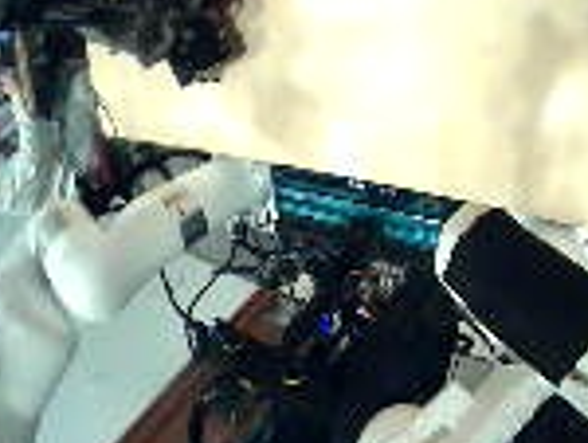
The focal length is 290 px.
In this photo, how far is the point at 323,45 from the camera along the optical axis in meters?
0.273

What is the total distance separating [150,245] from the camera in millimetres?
360

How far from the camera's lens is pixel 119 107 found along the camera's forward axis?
22.89 inches

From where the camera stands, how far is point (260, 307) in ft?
6.734

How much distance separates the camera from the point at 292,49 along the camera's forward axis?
29.6cm

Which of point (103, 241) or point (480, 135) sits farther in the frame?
point (103, 241)

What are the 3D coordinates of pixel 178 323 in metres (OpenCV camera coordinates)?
(-0.756, 0.642, 1.853)

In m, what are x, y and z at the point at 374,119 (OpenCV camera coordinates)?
(0.079, -0.104, 0.283)

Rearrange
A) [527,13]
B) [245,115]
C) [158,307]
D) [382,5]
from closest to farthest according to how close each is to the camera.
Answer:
[527,13] < [382,5] < [245,115] < [158,307]

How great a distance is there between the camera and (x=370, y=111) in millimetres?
281

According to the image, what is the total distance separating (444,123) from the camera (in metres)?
0.242

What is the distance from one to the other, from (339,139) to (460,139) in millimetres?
132

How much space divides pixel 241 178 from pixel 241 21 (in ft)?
0.732

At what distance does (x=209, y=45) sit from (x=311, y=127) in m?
0.141

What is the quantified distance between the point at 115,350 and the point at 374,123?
2010 mm

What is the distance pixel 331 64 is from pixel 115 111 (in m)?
0.546

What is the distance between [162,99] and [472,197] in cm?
49.2

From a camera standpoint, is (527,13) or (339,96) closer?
(527,13)

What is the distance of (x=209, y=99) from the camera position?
40.9cm

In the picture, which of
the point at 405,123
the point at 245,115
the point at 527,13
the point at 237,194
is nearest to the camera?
the point at 527,13

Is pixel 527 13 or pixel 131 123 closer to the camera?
pixel 527 13

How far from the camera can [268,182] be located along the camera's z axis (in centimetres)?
48.6

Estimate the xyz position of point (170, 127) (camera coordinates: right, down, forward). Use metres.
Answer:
(-0.219, -0.158, 0.498)
